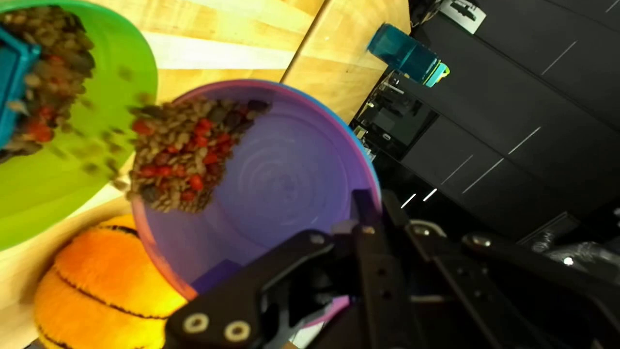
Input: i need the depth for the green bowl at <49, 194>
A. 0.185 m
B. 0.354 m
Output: A. 0.185 m
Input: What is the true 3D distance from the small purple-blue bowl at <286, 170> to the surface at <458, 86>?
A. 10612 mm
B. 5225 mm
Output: B. 5225 mm
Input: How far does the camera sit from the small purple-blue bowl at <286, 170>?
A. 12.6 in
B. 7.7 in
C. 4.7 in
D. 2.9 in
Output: B. 7.7 in
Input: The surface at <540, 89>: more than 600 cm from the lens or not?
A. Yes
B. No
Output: B. No
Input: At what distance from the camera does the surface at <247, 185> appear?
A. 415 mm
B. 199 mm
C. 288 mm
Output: B. 199 mm
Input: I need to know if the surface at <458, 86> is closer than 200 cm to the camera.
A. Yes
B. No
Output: B. No
